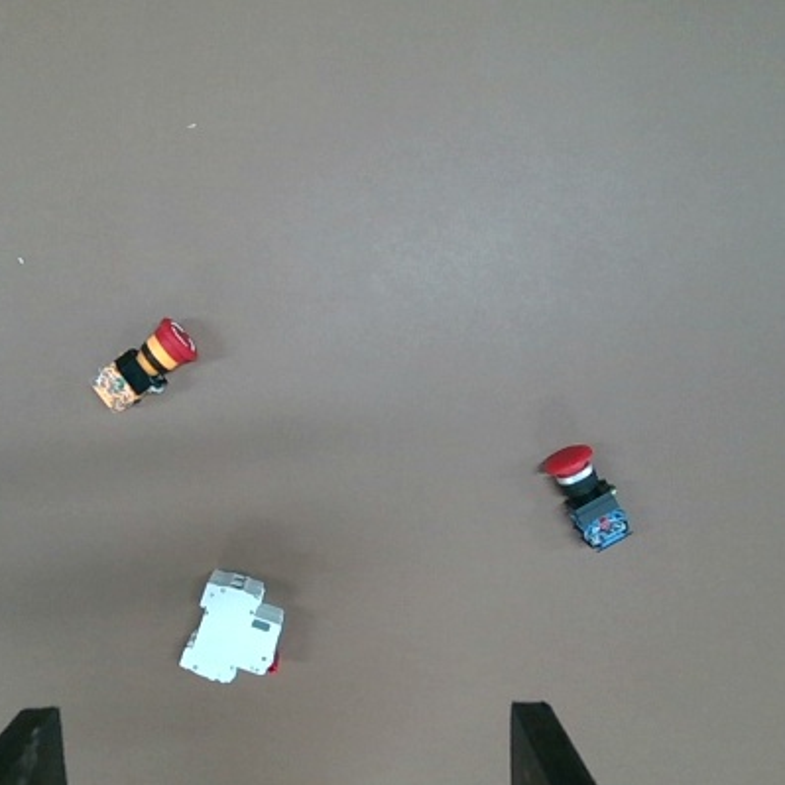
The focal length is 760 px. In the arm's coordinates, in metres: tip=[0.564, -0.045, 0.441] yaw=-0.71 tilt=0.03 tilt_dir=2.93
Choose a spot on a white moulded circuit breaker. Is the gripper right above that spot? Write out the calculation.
White moulded circuit breaker: pixel (239, 634)
Going straight down, the gripper lands at: (331, 445)
Offset right in the image ≈ -0.073 m
Offset up in the image ≈ -0.142 m
Image right, in the arm's axes = (cos(yaw), sin(yaw)) = (cos(-0.71), sin(-0.71)) = (0.758, -0.652)
Image up, in the arm's axes = (-sin(yaw), cos(yaw)) = (0.652, 0.758)
Move = offset right × image right + offset up × image up = -0.073 × (0.758, -0.652) + (-0.142) × (0.652, 0.758) = (-0.148, -0.060) m
New position = tip + move = (0.564, -0.045) + (-0.148, -0.060) = (0.416, -0.105) m
Distance to move = √((-0.148)² + (-0.060)²) = 0.160 m
Lined up (within 0.02 m)? 0.160 ≥ 0.02, so no
